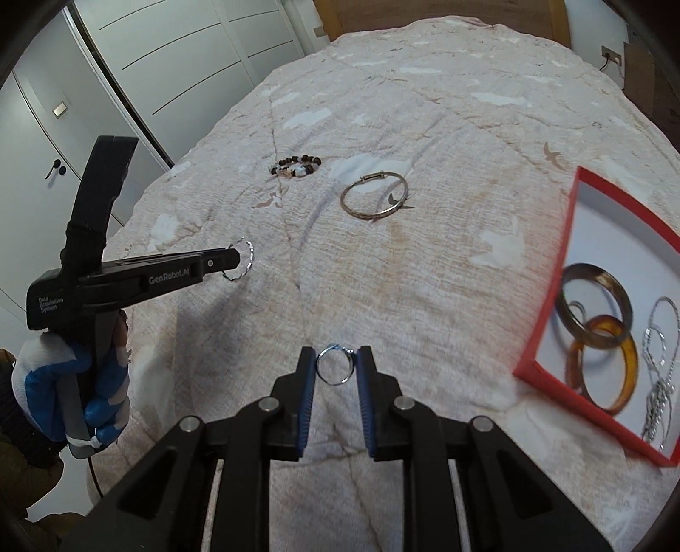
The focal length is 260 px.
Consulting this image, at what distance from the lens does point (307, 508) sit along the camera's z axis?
123 millimetres

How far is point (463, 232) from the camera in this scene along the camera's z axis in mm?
192

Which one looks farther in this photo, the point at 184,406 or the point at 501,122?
the point at 501,122

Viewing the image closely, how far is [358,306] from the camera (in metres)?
0.192

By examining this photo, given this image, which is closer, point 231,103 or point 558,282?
point 558,282

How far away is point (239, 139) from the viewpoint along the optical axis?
1.594 ft

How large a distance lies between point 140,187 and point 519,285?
4.706 feet

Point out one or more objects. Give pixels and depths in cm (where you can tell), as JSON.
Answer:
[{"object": "small silver ring", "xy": [335, 364]}, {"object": "dark translucent bangle", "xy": [595, 276]}, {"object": "amber bangle", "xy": [630, 364]}, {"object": "thin metal bangle", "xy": [374, 195]}, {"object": "red tray", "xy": [548, 297], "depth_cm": 12.2}]

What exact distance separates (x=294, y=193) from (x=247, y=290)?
0.415ft

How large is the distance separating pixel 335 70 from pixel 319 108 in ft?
1.299

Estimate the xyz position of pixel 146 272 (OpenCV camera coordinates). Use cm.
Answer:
(-9.8, -0.7, 10.9)

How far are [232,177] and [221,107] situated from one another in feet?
3.494

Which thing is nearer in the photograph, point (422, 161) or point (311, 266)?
point (311, 266)

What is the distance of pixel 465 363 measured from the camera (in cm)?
14.4

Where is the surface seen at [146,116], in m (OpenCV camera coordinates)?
(-0.794, -0.710, 0.694)

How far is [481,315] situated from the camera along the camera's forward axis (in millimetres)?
156

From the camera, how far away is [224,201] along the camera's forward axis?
330 mm

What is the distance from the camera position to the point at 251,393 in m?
0.189
